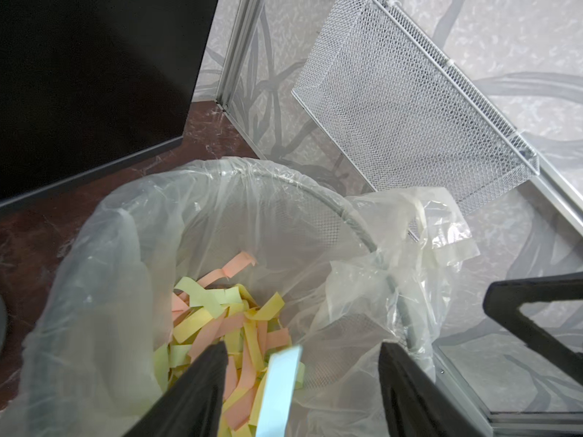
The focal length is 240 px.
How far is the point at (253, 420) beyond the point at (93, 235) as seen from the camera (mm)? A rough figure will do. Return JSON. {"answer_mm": 151}
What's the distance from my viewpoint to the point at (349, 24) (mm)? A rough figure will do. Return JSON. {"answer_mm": 426}
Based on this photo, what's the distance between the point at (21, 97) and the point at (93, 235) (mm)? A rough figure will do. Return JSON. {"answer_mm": 100}
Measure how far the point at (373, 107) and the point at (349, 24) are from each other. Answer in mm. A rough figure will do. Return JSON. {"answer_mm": 137}
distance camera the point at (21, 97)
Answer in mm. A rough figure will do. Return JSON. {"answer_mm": 153}
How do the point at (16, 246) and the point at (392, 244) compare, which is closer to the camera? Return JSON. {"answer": "point at (392, 244)"}
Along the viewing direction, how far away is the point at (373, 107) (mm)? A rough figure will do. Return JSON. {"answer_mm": 468}
